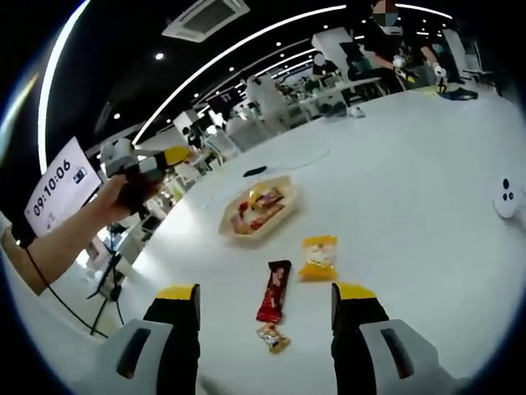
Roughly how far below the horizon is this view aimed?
25°
